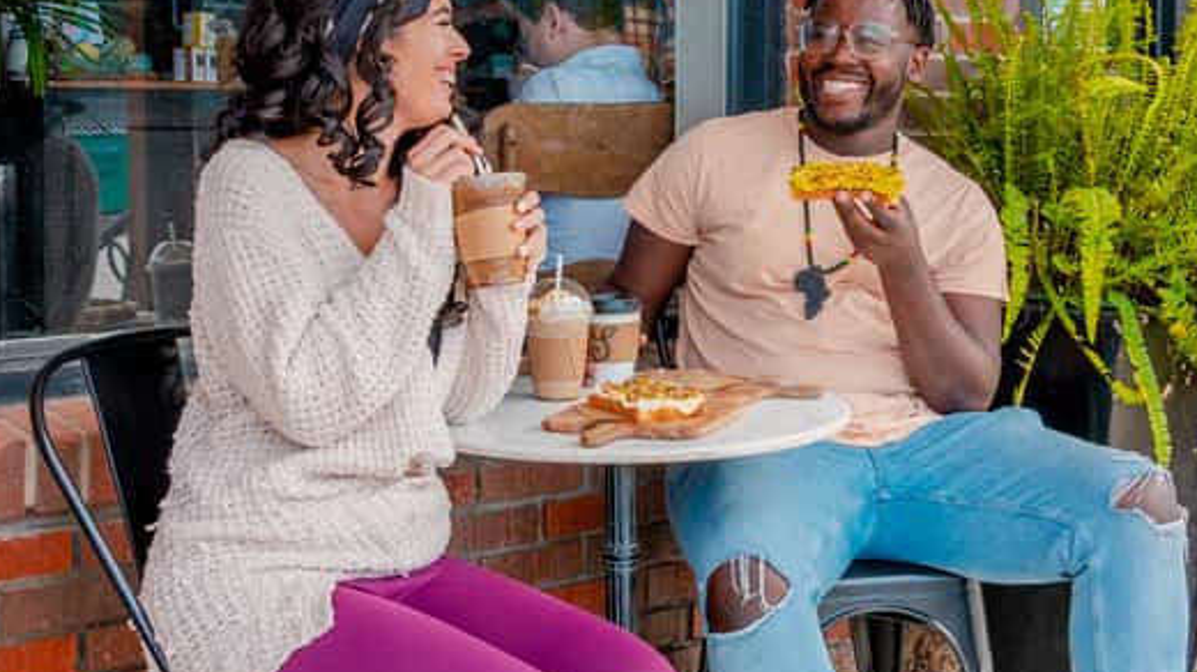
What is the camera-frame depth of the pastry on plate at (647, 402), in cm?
228.5
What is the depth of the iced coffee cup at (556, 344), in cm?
247.7
